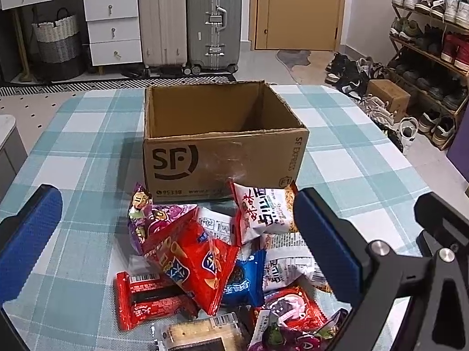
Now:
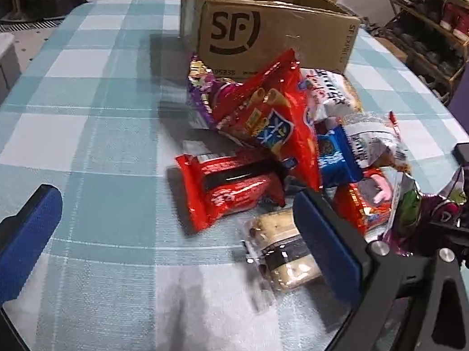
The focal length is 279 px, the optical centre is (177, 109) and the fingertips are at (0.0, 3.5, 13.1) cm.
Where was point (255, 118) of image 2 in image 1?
[164, 260]
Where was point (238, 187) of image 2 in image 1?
[154, 305]
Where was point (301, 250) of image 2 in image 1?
out of view
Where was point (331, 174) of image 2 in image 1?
[238, 298]
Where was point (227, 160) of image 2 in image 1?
[150, 282]
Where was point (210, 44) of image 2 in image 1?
[154, 173]
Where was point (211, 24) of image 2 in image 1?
[152, 158]
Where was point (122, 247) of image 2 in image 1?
[75, 333]
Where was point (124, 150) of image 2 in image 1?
[84, 261]
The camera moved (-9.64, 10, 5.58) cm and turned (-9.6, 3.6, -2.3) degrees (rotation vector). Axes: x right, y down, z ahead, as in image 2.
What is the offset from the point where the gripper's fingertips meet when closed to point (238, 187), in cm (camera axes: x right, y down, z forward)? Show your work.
Match in image 1: (154, 305)
Lens distortion: too large to triangulate
Depth by eye ≈ 21.0 cm
Right of the camera ≈ 4.8 cm
Down from the camera ≈ 6.2 cm
From the fingertips = (right, down, depth) - fingertips = (4.8, 6.2, 21.0) - (0.0, 3.5, 13.1) = (4.8, 2.7, 7.9) cm
Between the fingers? no
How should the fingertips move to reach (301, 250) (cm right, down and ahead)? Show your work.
Match in image 1: out of view, so can't triangulate
Depth by eye ≈ 17.3 cm
Right of the camera ≈ 9.2 cm
Down from the camera ≈ 10.5 cm
From the fingertips = (right, down, depth) - fingertips = (9.2, 10.5, 17.3) - (0.0, 3.5, 13.1) = (9.2, 7.0, 4.2) cm
Between the fingers? no
